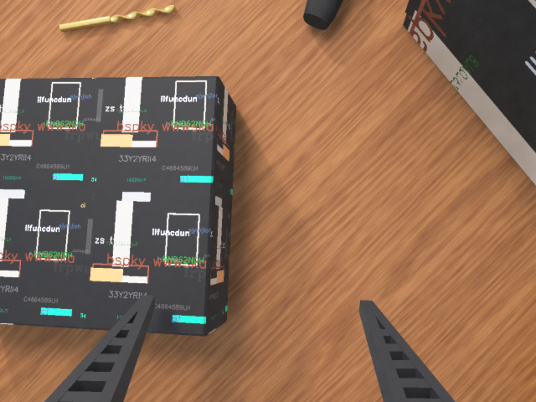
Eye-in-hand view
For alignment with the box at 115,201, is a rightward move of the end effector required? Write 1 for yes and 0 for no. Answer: 0
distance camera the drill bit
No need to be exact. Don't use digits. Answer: Two hundred thirteen millimetres
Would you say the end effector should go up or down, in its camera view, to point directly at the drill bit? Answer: Up
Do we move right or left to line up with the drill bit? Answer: Left
